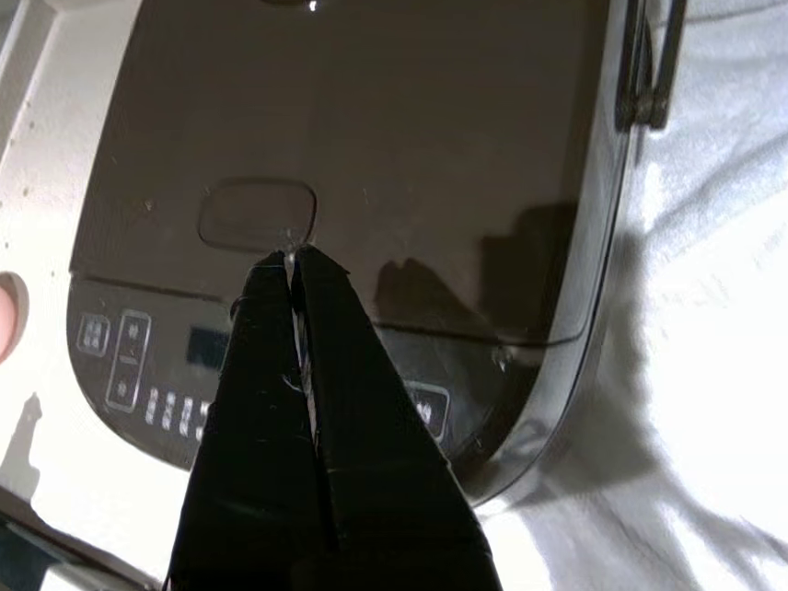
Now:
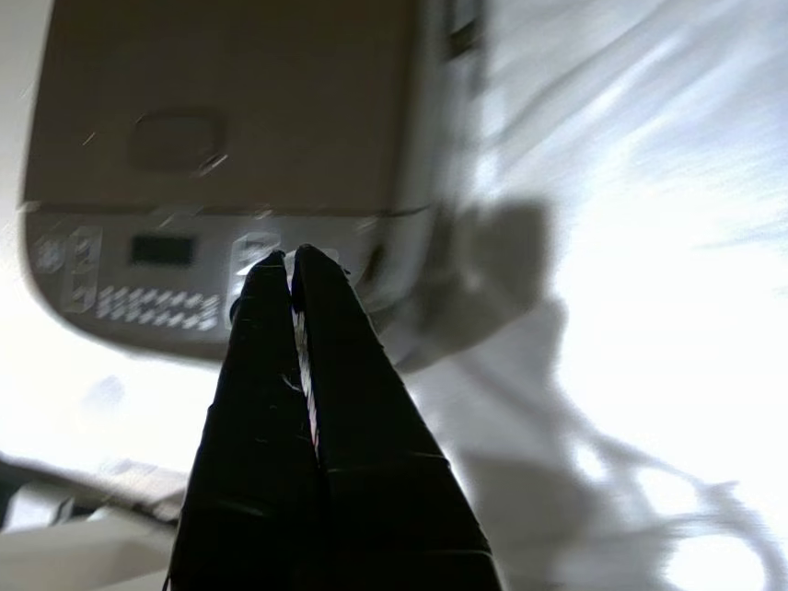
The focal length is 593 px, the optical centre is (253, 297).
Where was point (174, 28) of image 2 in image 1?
[262, 80]
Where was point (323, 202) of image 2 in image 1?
[443, 325]
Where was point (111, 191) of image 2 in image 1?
[170, 268]
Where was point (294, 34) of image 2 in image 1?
[416, 96]
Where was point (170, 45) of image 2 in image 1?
[256, 99]
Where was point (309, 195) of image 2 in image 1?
[423, 313]
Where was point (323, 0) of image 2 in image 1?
[460, 53]
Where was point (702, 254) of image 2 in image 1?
out of view
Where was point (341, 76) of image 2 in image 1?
[479, 156]
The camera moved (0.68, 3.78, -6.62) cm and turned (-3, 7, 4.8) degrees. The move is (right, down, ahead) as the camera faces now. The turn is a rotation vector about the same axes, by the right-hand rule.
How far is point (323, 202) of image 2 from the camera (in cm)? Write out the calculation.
Match in image 1: (443, 325)
Lens distortion: small
Corrected for the turn = (443, 325) rotated by (3, -7, -4.8) degrees = (366, 281)
Parallax in y = 281 - 202 = 79 px
Pixels from centre = 281 - 297 = -16 px
Depth = (focal length * move down - pixels from centre * move ahead) / parallax = (593 * 3.78 - (-16) * (-6.62)) / 79 = (2241.54 - 105.92) / 79 = 2135.62 / 79 = 27.0 cm
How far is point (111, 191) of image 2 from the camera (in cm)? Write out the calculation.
Match in image 1: (170, 268)
Lens distortion: small
Corrected for the turn = (170, 268) rotated by (3, -7, -4.8) degrees = (91, 246)
Parallax in y = 246 - 191 = 55 px
Pixels from centre = 246 - 297 = -51 px
Depth = (focal length * move down - pixels from centre * move ahead) / parallax = (593 * 3.78 - (-51) * (-6.62)) / 55 = (2241.54 - 337.62) / 55 = 1903.92 / 55 = 34.6 cm
